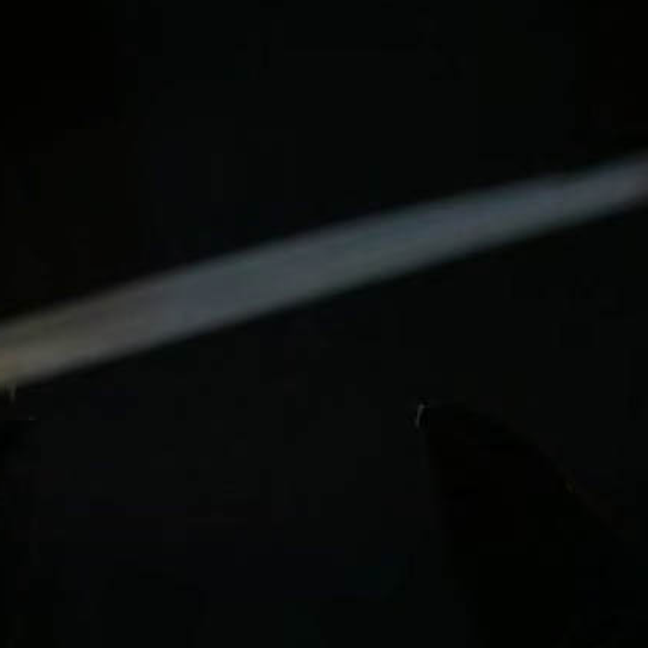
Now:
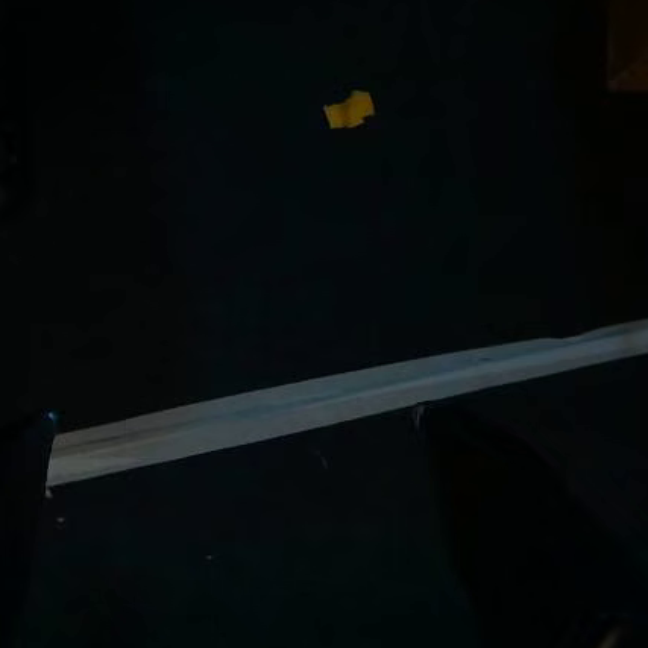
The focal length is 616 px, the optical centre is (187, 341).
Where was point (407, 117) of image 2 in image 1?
out of view
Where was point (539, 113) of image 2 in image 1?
out of view
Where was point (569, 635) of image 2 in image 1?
on the gripper
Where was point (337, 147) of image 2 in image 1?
out of view
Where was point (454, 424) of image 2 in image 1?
on the gripper
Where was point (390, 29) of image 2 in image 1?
out of view
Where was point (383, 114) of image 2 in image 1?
out of view
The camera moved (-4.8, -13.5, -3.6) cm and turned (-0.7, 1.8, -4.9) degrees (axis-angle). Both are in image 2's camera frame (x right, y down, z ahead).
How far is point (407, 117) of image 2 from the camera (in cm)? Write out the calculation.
Same point in image 1: out of view, so can't triangulate
Depth by eye ≈ 50.4 cm
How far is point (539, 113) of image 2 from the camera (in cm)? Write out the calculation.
Same point in image 1: out of view, so can't triangulate
Depth by eye ≈ 51.9 cm
